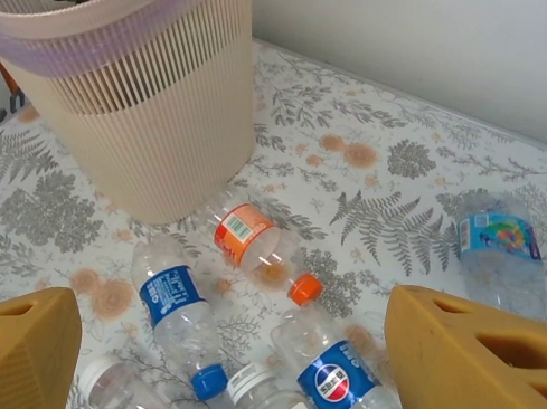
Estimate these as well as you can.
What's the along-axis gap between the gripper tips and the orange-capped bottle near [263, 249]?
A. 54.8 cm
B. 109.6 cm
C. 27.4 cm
C
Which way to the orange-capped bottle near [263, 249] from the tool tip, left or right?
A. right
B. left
A
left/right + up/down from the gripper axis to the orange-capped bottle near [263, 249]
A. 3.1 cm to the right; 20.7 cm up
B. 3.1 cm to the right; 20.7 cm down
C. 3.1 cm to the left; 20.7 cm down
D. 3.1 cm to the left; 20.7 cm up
B
